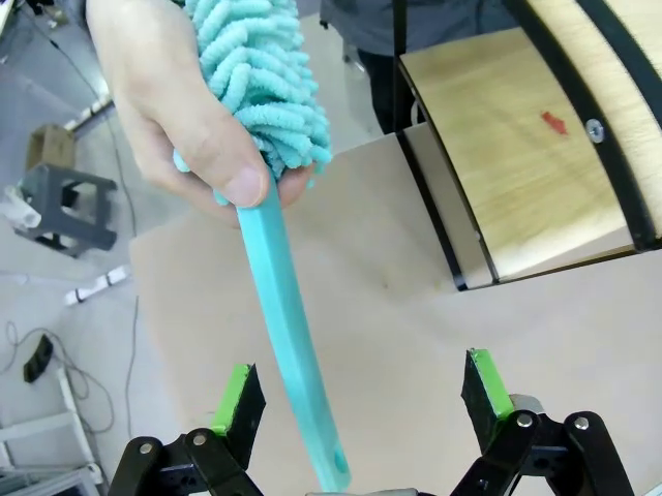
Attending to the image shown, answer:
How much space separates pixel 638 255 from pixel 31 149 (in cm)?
233.2

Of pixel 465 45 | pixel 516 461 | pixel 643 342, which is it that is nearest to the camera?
pixel 516 461

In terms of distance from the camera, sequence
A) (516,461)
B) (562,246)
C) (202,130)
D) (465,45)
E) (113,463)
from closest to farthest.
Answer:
(516,461)
(202,130)
(562,246)
(465,45)
(113,463)

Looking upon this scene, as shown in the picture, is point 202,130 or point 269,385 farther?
point 269,385

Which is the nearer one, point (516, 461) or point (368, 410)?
point (516, 461)

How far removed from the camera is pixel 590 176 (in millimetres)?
246

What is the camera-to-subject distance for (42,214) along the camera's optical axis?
111.3 centimetres

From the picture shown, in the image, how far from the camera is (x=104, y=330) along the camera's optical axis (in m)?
1.44

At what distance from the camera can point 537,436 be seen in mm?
84

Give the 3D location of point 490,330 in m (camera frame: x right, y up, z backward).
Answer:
(0.175, -0.086, -0.395)

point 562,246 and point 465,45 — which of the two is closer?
point 562,246

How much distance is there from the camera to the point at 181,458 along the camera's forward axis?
9.0cm

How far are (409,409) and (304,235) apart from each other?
23.7 centimetres

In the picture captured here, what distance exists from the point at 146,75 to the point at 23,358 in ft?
7.46

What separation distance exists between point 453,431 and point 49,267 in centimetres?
200.6

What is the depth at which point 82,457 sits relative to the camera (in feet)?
4.39

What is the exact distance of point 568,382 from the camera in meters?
0.37

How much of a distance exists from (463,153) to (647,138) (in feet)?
0.63

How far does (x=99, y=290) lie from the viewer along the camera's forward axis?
4.834 ft

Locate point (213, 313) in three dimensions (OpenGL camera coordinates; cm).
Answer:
(-15.1, -7.3, -44.5)

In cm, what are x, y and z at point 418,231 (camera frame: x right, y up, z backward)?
(9.4, 2.6, -42.3)

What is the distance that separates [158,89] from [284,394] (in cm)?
38.3

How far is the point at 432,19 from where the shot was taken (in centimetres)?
42.1
